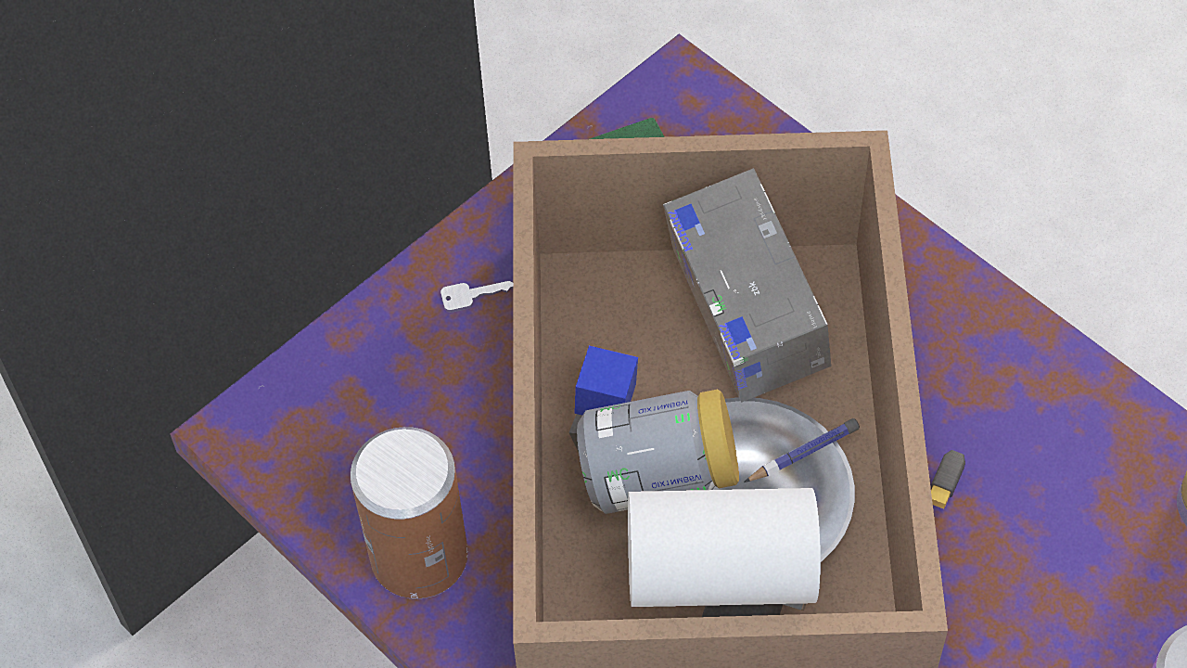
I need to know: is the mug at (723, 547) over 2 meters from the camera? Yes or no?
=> No
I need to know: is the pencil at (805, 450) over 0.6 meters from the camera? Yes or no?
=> Yes
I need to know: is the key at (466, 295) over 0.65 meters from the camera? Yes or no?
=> Yes
